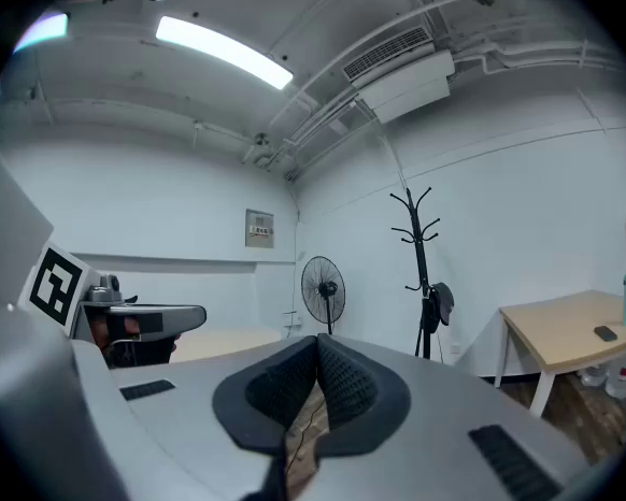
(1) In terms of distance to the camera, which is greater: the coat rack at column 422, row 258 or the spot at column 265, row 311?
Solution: The spot at column 265, row 311 lies farther out.
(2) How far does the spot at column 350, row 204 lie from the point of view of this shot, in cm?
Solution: It's 216.5 cm away.
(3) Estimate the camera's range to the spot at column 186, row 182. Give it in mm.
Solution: About 1742 mm.
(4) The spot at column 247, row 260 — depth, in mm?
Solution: Roughly 2201 mm.
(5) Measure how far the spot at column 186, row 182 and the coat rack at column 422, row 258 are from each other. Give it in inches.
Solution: 105.8 in
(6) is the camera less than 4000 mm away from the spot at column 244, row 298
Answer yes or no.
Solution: yes
